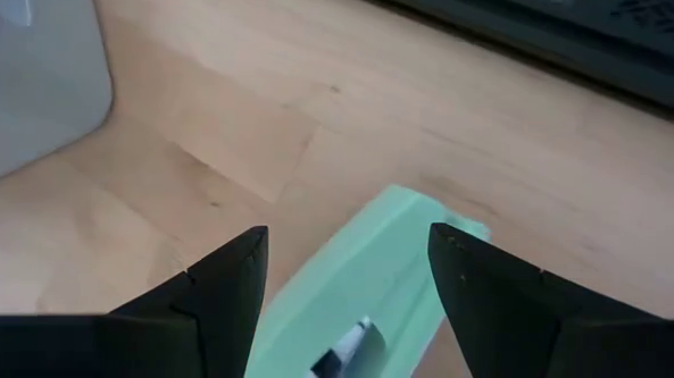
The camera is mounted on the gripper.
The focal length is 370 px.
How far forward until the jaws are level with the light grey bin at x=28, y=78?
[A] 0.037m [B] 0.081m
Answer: B
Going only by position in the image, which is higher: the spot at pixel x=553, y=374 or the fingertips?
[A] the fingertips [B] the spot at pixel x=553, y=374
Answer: A
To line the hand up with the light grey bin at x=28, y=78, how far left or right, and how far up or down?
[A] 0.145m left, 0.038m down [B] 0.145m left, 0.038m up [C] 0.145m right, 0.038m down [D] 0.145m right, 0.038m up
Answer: B
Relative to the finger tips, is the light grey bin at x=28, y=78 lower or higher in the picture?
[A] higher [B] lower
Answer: A
